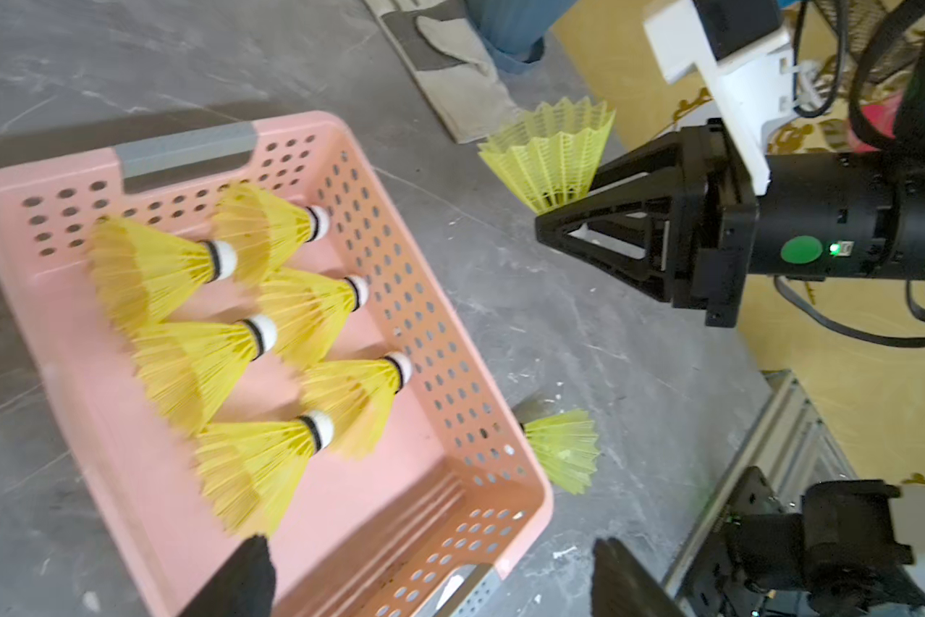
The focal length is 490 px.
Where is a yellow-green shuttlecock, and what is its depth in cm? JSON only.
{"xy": [543, 153], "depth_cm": 24.5}
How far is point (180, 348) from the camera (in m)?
0.27
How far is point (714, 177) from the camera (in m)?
0.22
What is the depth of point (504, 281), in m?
0.48
